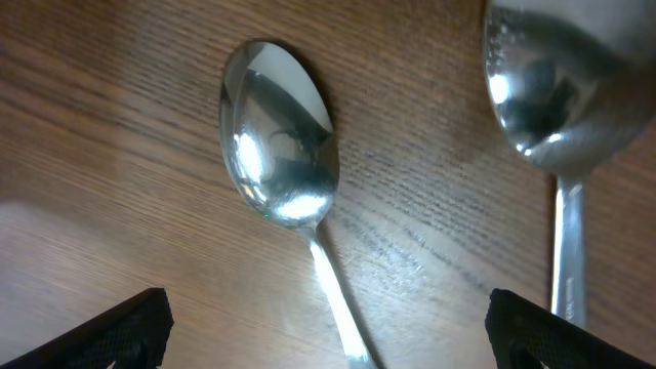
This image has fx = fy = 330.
How far off is the shiny metal spoon at x=570, y=49 from the hand's fingertips? Answer: About 0.103 meters.
